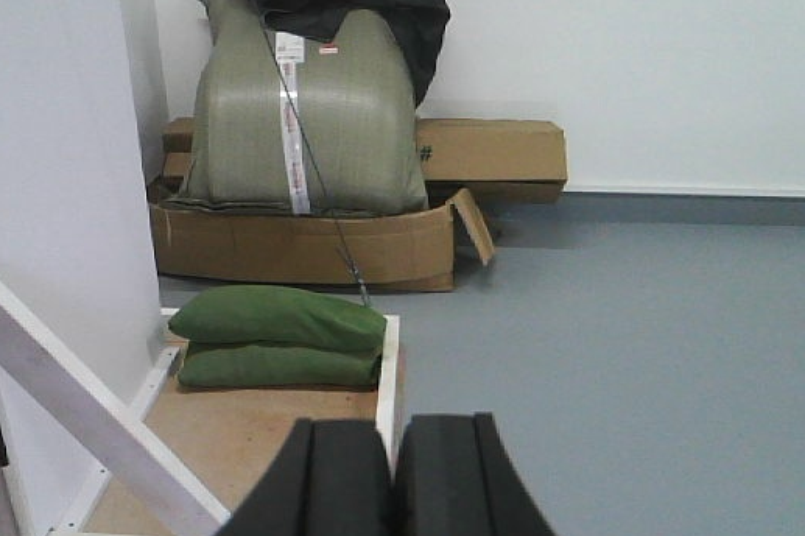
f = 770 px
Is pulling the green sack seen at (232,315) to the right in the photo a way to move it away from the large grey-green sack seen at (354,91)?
no
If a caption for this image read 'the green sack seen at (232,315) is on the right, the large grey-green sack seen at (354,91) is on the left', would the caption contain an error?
yes
